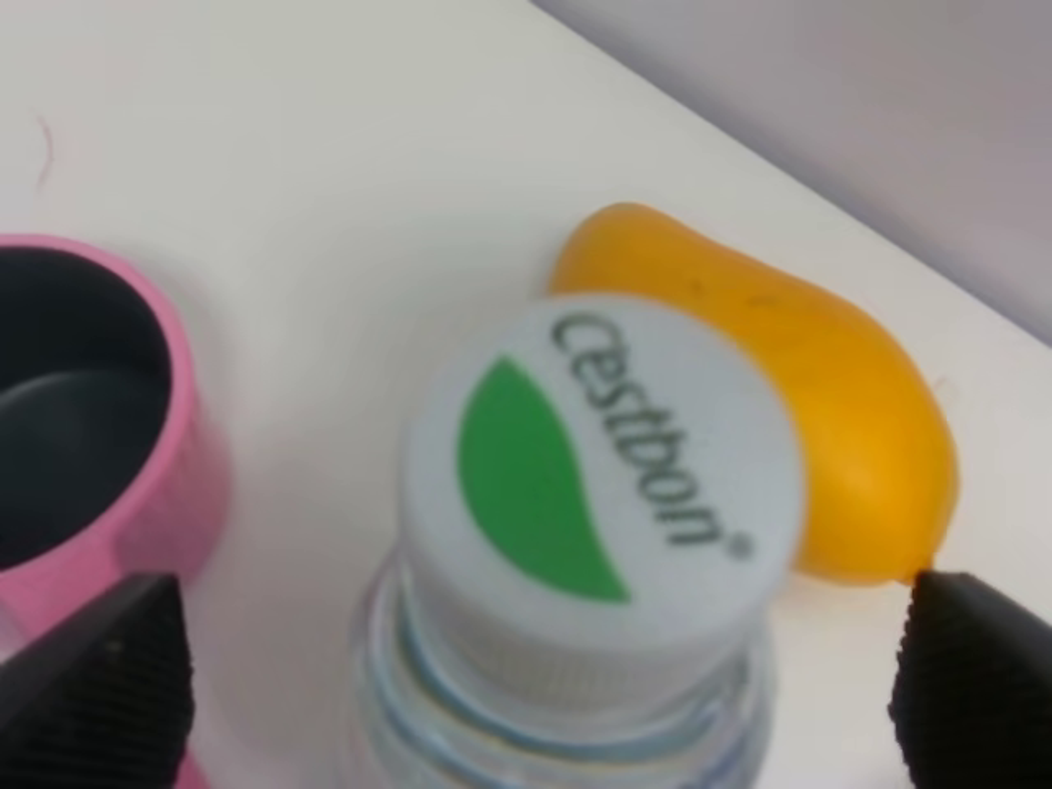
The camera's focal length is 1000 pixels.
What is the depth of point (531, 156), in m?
0.343
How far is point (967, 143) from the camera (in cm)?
30.2
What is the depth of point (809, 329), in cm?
24.9
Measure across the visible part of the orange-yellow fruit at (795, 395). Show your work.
Real size ≈ 13.0 cm
Opposite edges: (624, 204), (935, 552)
Apparent size = √((935 - 624)² + (552 - 204)²) = 467 px
